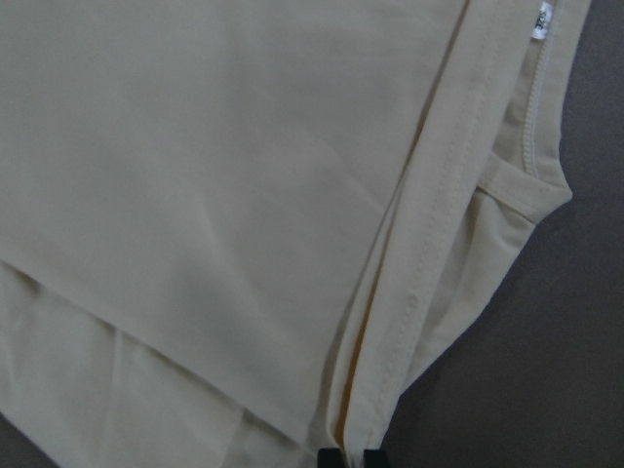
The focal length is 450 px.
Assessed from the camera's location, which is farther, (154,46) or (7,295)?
(154,46)

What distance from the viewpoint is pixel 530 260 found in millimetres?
186

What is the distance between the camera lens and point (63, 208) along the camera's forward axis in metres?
0.175

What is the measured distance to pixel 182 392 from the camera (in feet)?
0.550

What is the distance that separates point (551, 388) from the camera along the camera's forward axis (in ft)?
0.581

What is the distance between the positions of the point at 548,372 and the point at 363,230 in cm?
9.2

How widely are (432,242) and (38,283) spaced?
15.2cm

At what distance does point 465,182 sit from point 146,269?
0.130m

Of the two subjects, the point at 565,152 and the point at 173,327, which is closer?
the point at 173,327

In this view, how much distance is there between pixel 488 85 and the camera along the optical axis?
0.634 feet

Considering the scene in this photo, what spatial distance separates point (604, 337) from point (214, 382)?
156 mm

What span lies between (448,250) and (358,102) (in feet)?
0.237

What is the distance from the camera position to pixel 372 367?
0.538 ft

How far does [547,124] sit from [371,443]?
0.495ft

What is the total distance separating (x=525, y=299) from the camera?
0.601ft

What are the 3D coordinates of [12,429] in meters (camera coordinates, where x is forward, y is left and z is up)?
(0.163, 0.110, -0.072)

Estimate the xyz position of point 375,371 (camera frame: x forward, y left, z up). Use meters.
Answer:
(0.163, -0.023, -0.051)

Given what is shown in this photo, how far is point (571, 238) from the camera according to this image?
0.189 m

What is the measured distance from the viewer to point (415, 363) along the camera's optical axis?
172mm

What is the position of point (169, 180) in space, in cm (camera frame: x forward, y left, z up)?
(18.0, 5.8, 2.1)
